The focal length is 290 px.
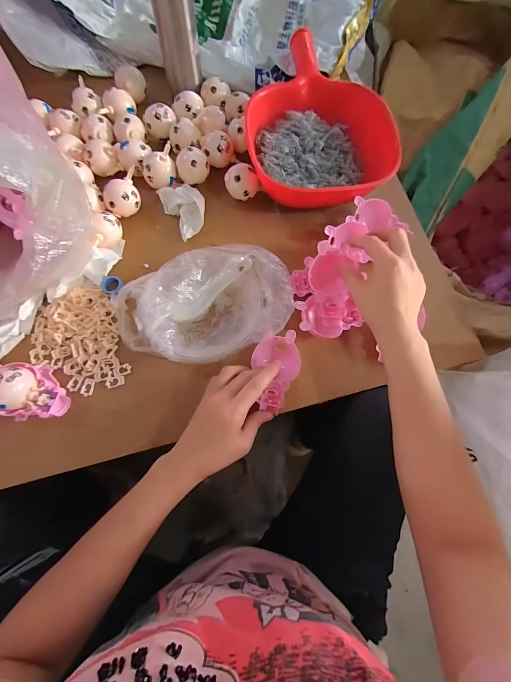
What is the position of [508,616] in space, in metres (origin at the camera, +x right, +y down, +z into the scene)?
(0.171, 0.187, 0.197)

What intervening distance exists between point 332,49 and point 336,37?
3.0 cm

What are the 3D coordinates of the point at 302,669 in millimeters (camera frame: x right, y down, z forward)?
(27, 188, 167)

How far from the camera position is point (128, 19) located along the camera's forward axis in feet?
1.692

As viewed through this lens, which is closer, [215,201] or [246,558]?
[246,558]

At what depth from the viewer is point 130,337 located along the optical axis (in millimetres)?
375

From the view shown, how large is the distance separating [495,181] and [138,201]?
71.3 centimetres

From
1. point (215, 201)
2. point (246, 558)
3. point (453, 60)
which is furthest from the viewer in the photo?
point (453, 60)

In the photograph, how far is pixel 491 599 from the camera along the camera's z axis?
0.208 metres

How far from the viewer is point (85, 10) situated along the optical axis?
19.41 inches

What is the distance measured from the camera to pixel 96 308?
394 millimetres

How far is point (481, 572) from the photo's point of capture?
0.219 m

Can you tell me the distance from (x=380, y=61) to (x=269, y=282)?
0.565 m

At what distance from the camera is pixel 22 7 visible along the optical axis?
469 millimetres

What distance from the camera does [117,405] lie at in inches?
14.58

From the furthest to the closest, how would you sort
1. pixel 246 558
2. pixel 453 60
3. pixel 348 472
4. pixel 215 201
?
pixel 453 60 → pixel 215 201 → pixel 348 472 → pixel 246 558

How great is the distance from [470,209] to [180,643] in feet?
2.641

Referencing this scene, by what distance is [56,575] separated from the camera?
0.868 feet

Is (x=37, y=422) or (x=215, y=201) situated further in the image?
(x=215, y=201)

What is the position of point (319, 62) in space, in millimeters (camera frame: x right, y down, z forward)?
(102, -441, 461)

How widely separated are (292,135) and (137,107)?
27.6 centimetres

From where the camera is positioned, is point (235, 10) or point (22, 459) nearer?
point (22, 459)

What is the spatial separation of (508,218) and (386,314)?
525 millimetres
